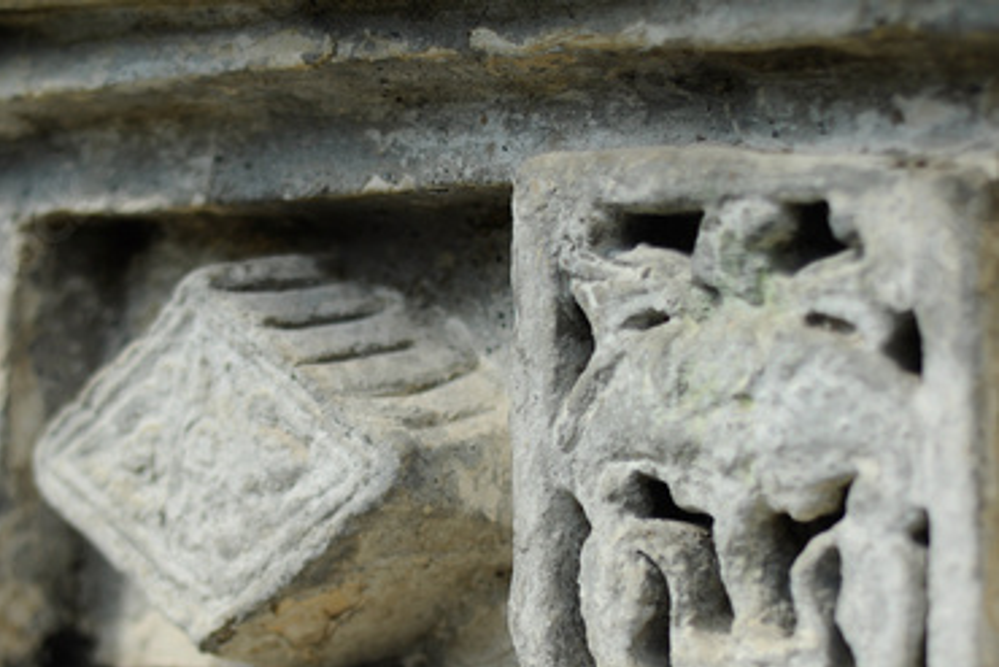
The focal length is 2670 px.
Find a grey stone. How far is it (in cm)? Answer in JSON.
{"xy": [290, 468], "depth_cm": 118.8}
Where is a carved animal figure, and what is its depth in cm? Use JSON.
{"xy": [749, 460], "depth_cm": 105.1}
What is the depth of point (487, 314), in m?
1.242
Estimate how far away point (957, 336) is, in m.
1.010
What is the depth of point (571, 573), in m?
1.118
